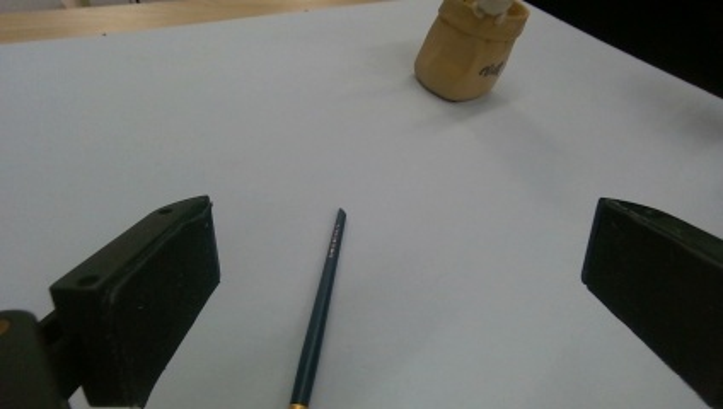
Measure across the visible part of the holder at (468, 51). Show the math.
Physical size ≈ 7.2 cm
Edge pixels: (432, 26), (505, 62)
Size in the image = √((505 - 432)² + (62 - 26)²) = 81 px
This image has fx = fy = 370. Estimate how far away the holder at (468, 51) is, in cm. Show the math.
Distance = focal length × physical size / size in the image = 370 × 7.2 / 81 = 32.9 cm
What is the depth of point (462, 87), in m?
0.323
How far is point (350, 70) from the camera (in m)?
0.340
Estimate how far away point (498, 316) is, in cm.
19.6
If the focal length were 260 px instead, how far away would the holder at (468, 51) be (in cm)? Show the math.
Distance = focal length × physical size / size in the image = 260 × 7.2 / 81 = 23.1 cm
